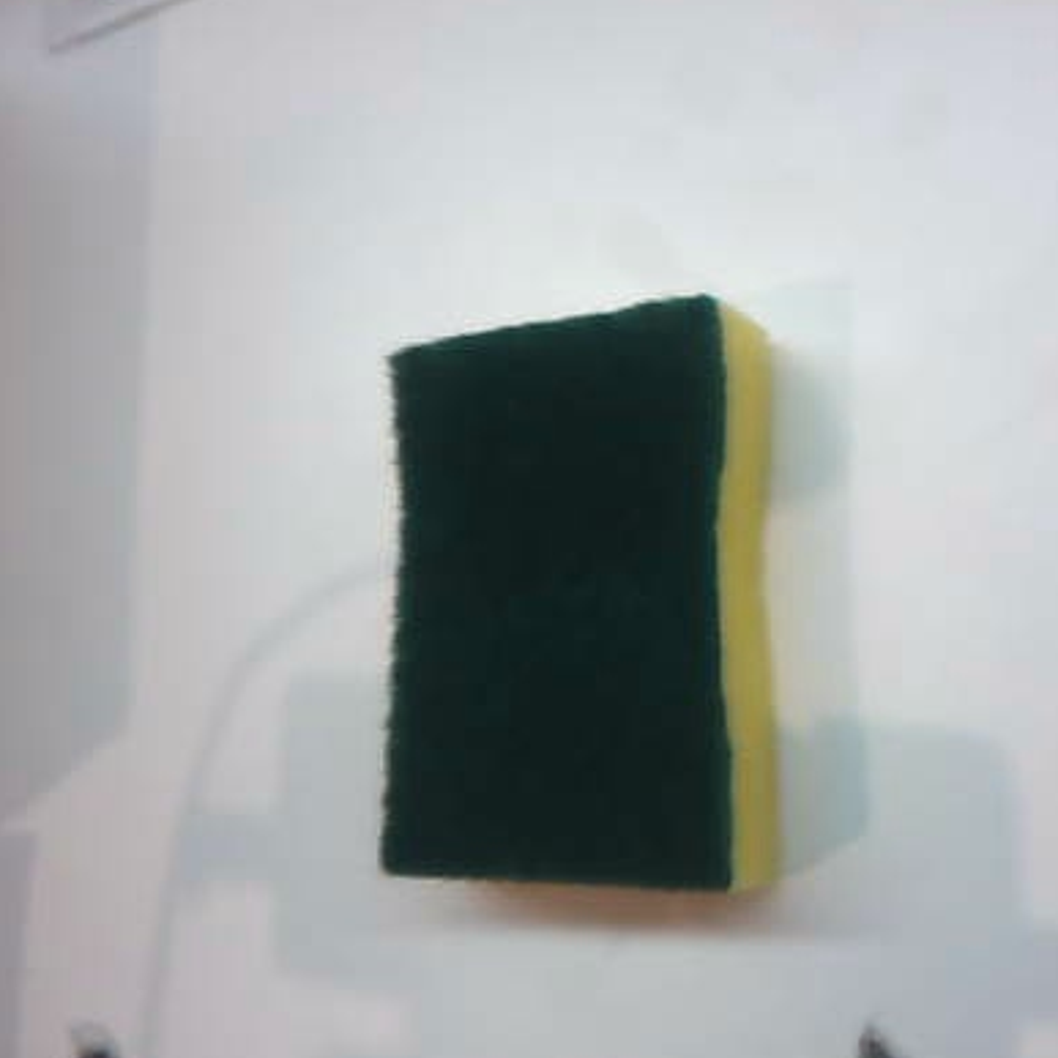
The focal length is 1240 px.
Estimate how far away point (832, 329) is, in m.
0.242
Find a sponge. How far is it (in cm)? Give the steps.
Location: (580, 676)
Endpoints: (580, 318), (580, 881)
Size in the image = 881 - 318 = 563 px
Actual size ≈ 10.4 cm
Distance = focal length * actual size / size in the image = 1240 * 10.4 / 563 = 22.9 cm
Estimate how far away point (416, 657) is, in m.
0.241
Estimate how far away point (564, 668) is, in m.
0.227
